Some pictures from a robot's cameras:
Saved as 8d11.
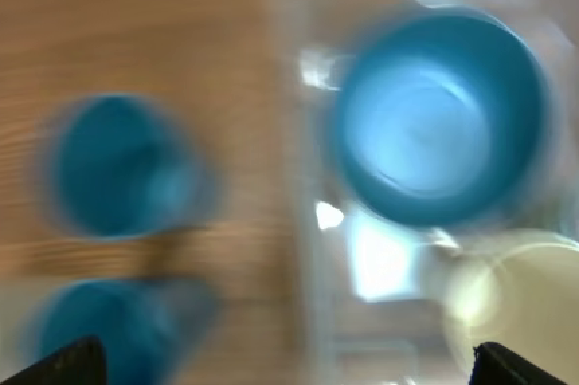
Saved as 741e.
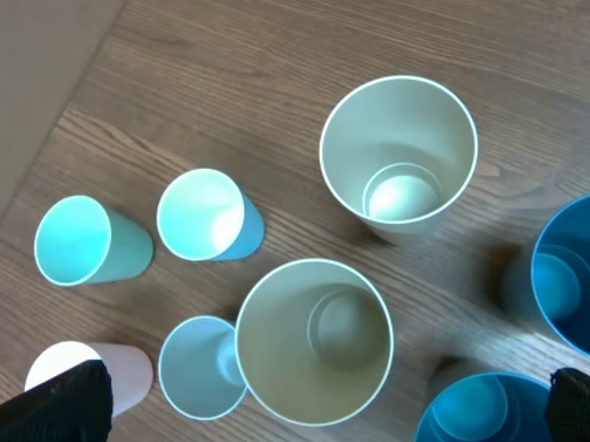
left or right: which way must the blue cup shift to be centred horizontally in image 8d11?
Left.
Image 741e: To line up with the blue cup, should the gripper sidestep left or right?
Left.
